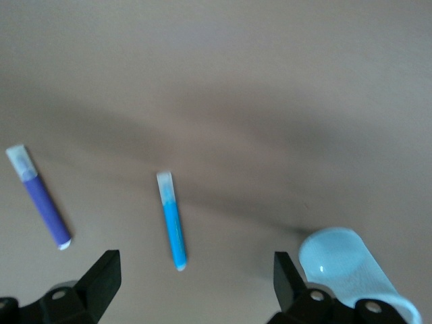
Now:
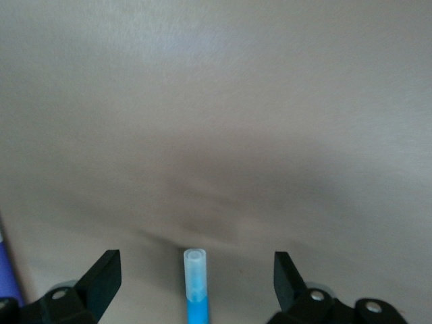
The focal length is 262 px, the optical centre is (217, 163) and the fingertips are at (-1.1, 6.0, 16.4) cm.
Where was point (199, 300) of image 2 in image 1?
[170, 203]
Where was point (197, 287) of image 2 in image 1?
[168, 195]
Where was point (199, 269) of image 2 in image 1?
[168, 184]
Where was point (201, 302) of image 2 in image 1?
[172, 205]
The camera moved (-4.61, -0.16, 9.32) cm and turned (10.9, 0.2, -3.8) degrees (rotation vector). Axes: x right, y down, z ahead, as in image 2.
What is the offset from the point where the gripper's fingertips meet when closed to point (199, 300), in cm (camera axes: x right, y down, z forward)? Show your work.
Match in image 1: (170, 203)
Lens distortion: small
Corrected for the turn = (170, 203) rotated by (-10.9, -0.2, 3.8) degrees = (162, 253)
Disparity in y = 253 - 300 = -47 px
Pixels from centre = 253 - 163 = 90 px
Depth = (focal length * move down - pixels from centre * move ahead) / disparity = (262 * (-0.16) - 90 * 9.32) / (-47) = (-41.92 - 838.8) / (-47) = -880.72 / (-47) = 18.7 cm
Right of the camera = (x - centre x) * depth / focal length = (199 - 217) * 18.7 / 262 = -1.3 cm
Down from the camera = (y - centre y) * depth / focal length = (300 - 163) * 18.7 / 262 = 9.8 cm
Offset = (right, down, depth) - fingertips = (-1.3, 9.8, 18.7) - (-1.1, 6.0, 16.4) = (-0.2, 3.8, 2.3) cm
Would closing now pinch that exact spot? no
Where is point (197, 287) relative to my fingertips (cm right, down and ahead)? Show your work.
Match in image 1: (168, 195)
Lens distortion: small
Corrected for the turn = (168, 195) rotated by (-10.9, -0.2, 3.8) degrees = (161, 244)
Disparity in y = 244 - 287 = -43 px
Pixels from centre = 244 - 163 = 81 px
Depth = (focal length * move down - pixels from centre * move ahead) / disparity = (262 * (-0.16) - 81 * 9.32) / (-43) = (-41.92 - 754.92) / (-43) = -796.84 / (-43) = 18.5 cm
Right of the camera = (x - centre x) * depth / focal length = (197 - 217) * 18.5 / 262 = -1.4 cm
Down from the camera = (y - centre y) * depth / focal length = (287 - 163) * 18.5 / 262 = 8.8 cm
Offset = (right, down, depth) - fingertips = (-1.4, 8.8, 18.5) - (-1.1, 6.0, 16.4) = (-0.3, 2.8, 2.1) cm
Would closing now pinch that exact spot? no
